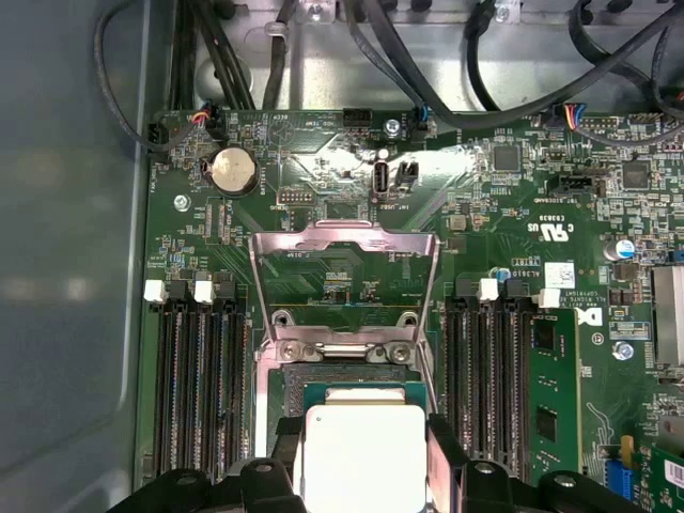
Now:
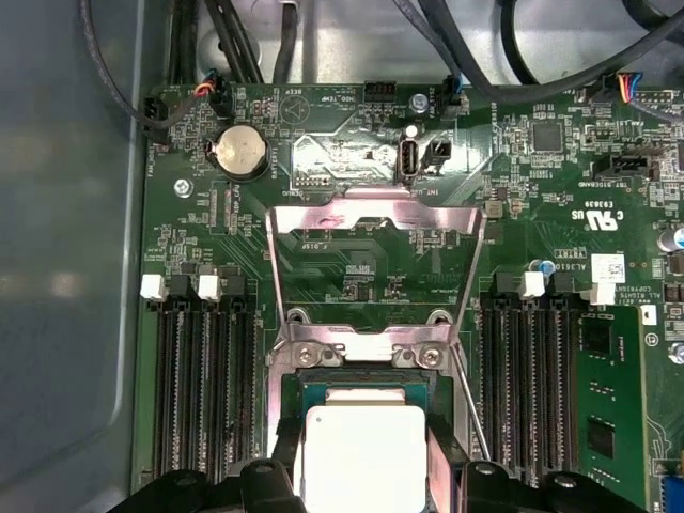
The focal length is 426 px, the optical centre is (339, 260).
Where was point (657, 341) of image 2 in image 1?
[603, 340]
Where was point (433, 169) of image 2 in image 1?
[404, 186]
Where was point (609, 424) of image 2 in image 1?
[553, 412]
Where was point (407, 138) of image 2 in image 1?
[380, 160]
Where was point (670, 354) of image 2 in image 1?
[614, 351]
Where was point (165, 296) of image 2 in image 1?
[165, 299]
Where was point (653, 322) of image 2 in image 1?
[599, 323]
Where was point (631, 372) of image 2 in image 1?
[569, 366]
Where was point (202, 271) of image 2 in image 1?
[198, 277]
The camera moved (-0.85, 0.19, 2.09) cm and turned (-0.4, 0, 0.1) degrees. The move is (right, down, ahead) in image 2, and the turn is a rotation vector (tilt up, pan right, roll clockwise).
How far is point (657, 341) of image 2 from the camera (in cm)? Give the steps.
In image 1: (603, 340)
Lens distortion: small
With the camera's turn undone = (603, 340) rotated by (0.4, 0, -0.1) degrees = (603, 336)
Disparity in x = 603 - 657 = -54 px
Pixels from centre = 603 - 339 = 264 px
Depth = (focal length * move right - pixels from centre * move ahead) / disparity = (426 * (-0.85) - 264 * 2.09) / (-54) = (-362.1 - 551.76) / (-54) = -913.86 / (-54) = 16.9 cm
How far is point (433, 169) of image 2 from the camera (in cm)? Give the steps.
In image 1: (404, 186)
Lens distortion: small
With the camera's turn undone = (404, 186) rotated by (0.4, 0, -0.1) degrees = (404, 183)
Disparity in x = 404 - 433 = -29 px
Pixels from centre = 404 - 339 = 65 px
Depth = (focal length * move right - pixels from centre * move ahead) / disparity = (426 * (-0.85) - 65 * 2.09) / (-29) = (-362.1 - 135.85) / (-29) = -497.95 / (-29) = 17.2 cm
